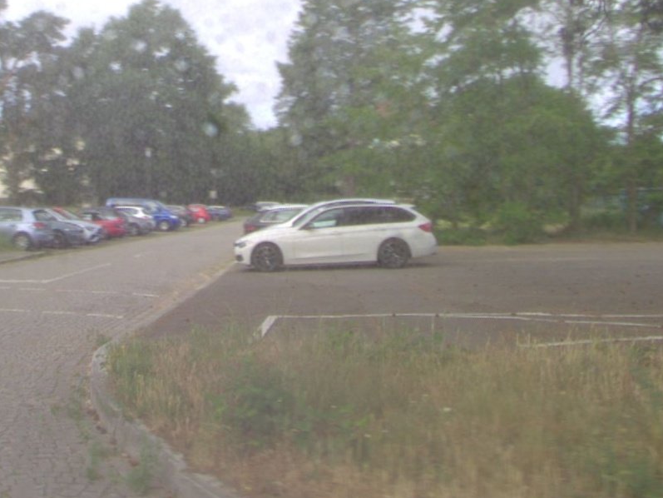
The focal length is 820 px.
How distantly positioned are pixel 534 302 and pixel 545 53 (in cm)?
1617

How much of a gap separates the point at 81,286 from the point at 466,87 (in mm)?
17883

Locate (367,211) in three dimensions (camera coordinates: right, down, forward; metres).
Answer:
(0.72, -0.82, 18.98)

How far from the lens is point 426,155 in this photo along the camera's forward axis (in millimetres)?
29156

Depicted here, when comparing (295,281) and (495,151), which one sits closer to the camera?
(295,281)

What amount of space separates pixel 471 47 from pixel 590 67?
31.2 feet

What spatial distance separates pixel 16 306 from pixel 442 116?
18.3 meters

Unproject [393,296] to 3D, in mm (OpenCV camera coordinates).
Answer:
(896, 703, 13261)

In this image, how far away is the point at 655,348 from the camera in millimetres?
7634

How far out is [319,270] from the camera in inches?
754

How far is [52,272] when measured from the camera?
17.1 m

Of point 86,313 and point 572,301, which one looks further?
point 572,301

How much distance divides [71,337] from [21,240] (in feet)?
59.7

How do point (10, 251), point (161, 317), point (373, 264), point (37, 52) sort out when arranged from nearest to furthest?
point (161, 317), point (373, 264), point (10, 251), point (37, 52)

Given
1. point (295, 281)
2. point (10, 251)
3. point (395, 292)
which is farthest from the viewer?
point (10, 251)

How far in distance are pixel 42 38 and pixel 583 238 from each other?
190 ft

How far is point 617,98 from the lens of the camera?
32.0 meters

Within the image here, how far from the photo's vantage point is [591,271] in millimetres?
17344

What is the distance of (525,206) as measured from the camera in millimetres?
25559

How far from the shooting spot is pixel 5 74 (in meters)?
72.0

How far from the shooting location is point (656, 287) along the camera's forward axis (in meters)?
14.3

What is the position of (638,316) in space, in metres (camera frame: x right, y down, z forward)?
(3.63, 0.77, 11.20)
